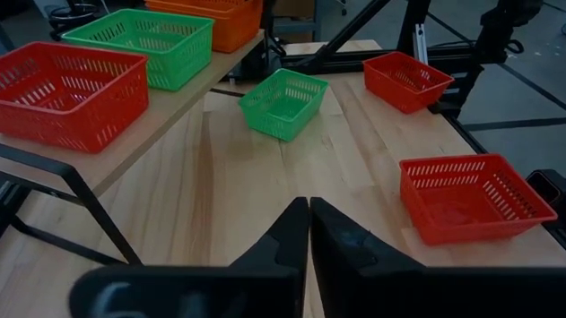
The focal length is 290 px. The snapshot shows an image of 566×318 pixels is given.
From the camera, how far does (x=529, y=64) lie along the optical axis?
106.03 inches

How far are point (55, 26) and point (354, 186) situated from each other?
3926mm

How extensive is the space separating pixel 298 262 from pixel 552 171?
0.492m

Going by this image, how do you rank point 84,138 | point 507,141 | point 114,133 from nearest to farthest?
point 84,138, point 114,133, point 507,141

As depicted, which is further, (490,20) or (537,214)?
(490,20)

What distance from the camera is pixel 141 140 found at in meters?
0.299

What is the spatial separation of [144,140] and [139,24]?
236mm

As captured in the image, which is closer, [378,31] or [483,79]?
[483,79]

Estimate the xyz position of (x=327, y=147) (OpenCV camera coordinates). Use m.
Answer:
(0.079, -0.020, 0.512)

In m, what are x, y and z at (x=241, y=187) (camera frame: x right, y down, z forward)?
(-0.063, 0.044, 0.443)

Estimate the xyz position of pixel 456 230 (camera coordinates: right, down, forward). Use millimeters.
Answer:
(208, 86, 343)

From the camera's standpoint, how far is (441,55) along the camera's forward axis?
0.741 metres

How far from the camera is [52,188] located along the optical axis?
9.78 inches

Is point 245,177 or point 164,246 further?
point 245,177

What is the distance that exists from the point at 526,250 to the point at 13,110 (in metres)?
0.581

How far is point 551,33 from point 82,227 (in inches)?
182.03

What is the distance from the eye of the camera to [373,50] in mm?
751

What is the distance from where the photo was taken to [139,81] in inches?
12.05

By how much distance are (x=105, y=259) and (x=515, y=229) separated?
50.9 centimetres

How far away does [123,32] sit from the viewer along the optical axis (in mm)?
427

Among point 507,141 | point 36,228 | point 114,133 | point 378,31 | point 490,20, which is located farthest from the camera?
point 378,31

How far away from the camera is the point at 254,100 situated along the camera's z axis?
54.0 cm

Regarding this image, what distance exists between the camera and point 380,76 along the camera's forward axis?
606mm
